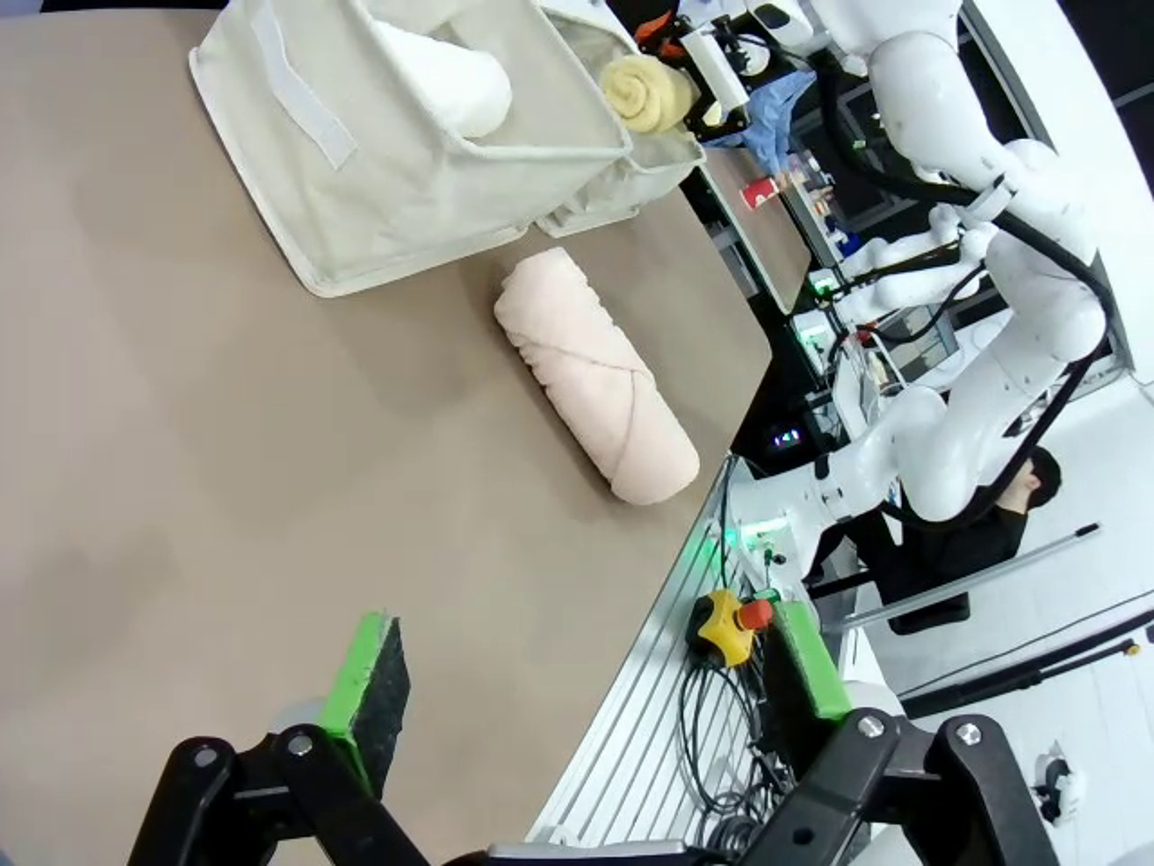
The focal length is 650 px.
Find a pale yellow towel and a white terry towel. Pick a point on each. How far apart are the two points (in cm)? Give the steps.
Pale yellow towel: pixel (651, 94), depth ≈ 52.6 cm
White terry towel: pixel (590, 370), depth ≈ 48.5 cm
Gap across the image ≈ 26.3 cm
Depth gap = 52.6 − 48.5 = 4.1 cm
Straight-line distance = √(gap across the image² + depth gap²) = √(26.3² + 4.1²) = 26.6 cm
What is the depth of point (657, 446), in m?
0.502
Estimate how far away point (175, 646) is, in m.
0.233
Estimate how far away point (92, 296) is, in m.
0.251
